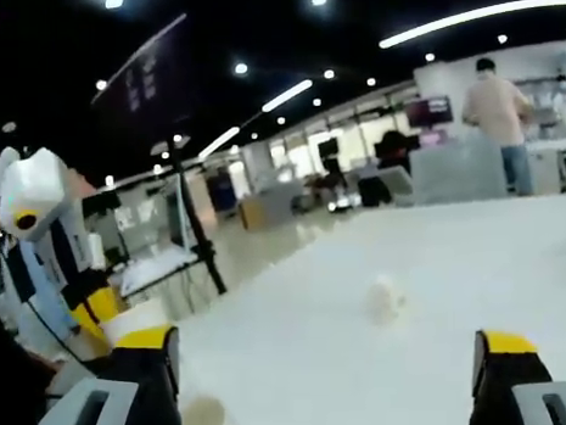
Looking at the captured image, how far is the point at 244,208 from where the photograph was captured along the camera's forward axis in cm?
544.8

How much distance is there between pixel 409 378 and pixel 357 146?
5606 mm

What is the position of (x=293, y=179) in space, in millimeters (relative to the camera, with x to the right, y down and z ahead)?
(229, -704, 5524)

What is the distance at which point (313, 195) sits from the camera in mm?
5551

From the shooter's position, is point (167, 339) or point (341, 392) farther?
point (341, 392)

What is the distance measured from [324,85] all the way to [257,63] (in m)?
2.32

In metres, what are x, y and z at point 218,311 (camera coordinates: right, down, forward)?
(-0.189, 0.274, 0.680)

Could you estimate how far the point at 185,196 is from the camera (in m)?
0.84

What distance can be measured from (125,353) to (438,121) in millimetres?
3263

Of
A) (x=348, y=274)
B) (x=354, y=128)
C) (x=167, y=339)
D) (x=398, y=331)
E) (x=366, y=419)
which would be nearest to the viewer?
(x=167, y=339)

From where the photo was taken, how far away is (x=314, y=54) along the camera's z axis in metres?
3.45

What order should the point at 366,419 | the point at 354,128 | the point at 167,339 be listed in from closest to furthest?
the point at 167,339 < the point at 366,419 < the point at 354,128

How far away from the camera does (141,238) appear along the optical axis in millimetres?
5152

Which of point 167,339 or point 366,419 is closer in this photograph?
point 167,339

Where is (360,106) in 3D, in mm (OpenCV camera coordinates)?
(1674, -2393, 5260)

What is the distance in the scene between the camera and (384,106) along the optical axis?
5098 mm

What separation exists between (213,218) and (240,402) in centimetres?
544.7

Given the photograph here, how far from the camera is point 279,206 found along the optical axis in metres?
5.48

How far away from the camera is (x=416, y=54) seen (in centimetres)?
370.2

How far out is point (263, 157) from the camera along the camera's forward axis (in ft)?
17.98

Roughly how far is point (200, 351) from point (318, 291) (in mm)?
322

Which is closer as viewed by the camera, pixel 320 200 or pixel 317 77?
pixel 317 77
